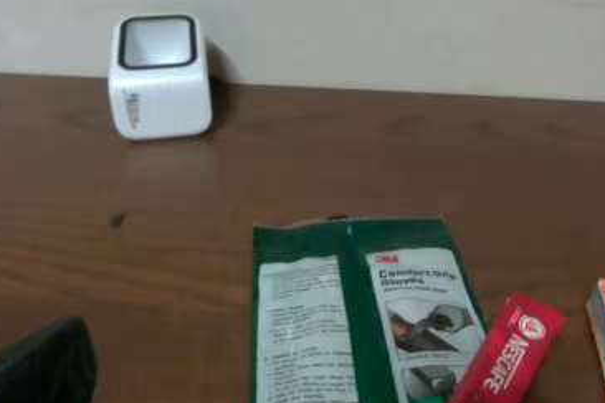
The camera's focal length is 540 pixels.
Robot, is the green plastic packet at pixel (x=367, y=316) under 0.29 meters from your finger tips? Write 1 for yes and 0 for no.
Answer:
1
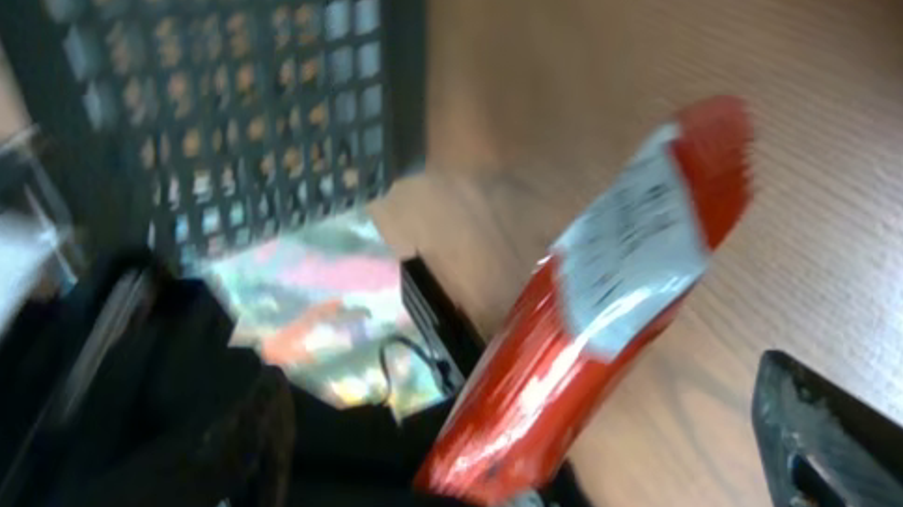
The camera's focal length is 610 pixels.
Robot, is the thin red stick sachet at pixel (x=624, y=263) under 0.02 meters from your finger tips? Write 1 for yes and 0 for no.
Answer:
0
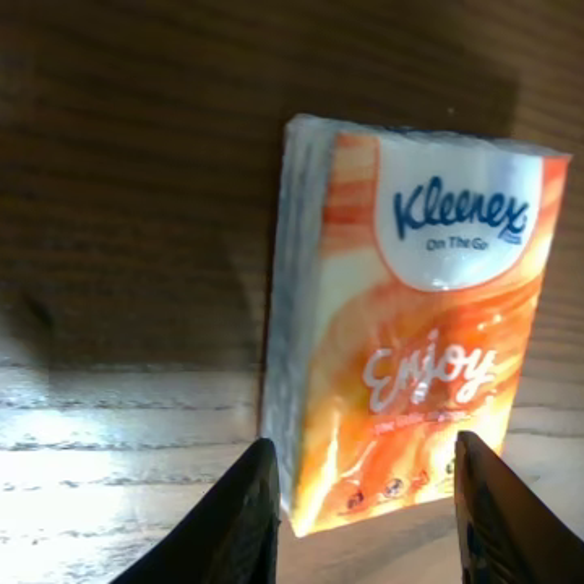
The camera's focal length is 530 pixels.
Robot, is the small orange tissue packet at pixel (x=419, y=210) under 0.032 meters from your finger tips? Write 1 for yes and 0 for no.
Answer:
0
